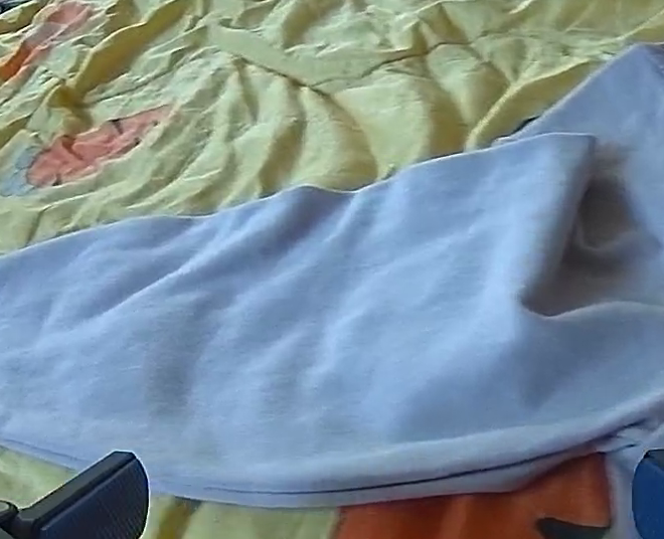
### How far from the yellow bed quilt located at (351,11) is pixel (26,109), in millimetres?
Roughly 190 millimetres.

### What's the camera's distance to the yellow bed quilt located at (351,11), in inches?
Roughly 15.0 inches.

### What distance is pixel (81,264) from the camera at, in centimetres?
Roughly 27.5 centimetres.

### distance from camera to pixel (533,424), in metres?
Roughly 0.166 metres.

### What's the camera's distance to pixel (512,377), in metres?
Roughly 0.173 metres.

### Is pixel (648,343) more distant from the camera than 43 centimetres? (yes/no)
No.

